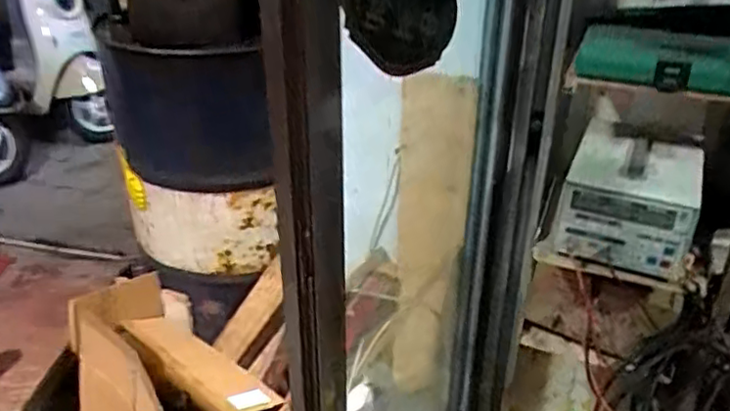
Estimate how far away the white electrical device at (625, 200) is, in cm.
117.4
